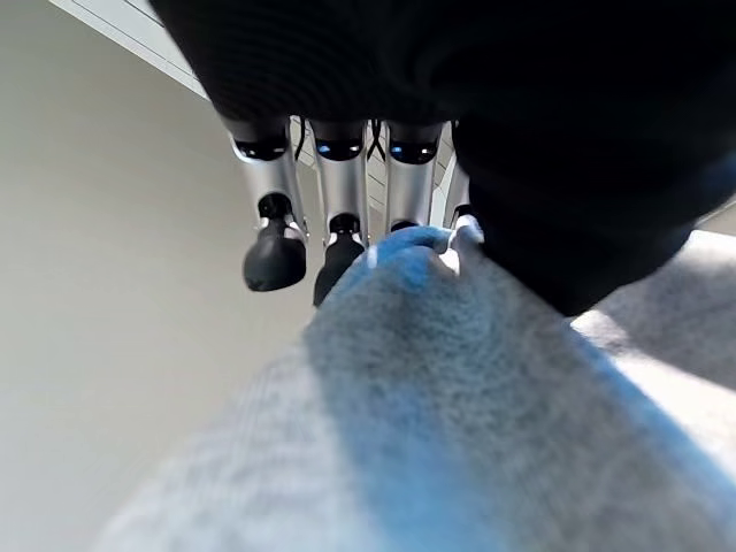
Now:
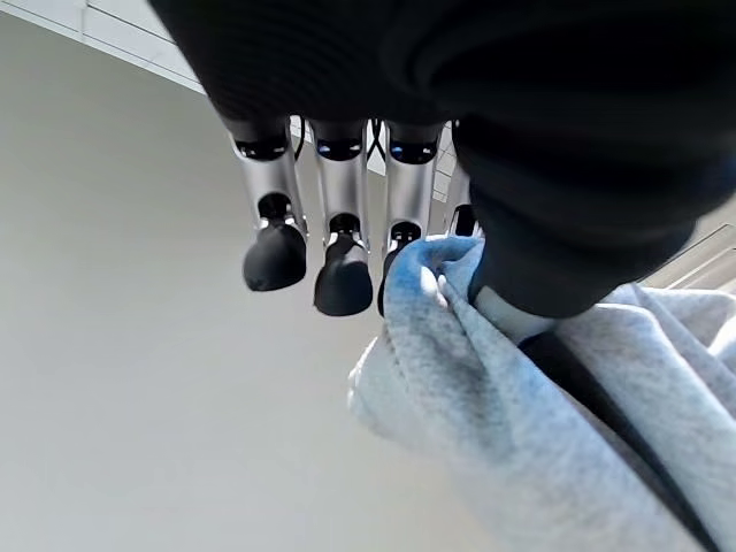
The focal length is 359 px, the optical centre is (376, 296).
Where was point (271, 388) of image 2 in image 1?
[30, 373]
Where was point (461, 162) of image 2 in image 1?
on the gripper
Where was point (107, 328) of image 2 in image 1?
out of view
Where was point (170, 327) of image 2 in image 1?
out of view
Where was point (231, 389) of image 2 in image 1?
out of view
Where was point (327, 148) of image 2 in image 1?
on the gripper
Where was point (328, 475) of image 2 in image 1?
[107, 479]
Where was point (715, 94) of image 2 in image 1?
on the gripper
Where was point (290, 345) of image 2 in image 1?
[68, 319]
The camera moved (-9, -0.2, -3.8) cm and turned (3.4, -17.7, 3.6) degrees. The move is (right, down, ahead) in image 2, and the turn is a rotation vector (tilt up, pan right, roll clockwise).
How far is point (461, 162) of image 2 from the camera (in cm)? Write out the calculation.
In image 1: it moves with the camera, so can't triangulate
Depth ~ 6.7 cm
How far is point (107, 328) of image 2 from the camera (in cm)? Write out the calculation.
In image 1: out of view, so can't triangulate
Depth ~ 47.3 cm
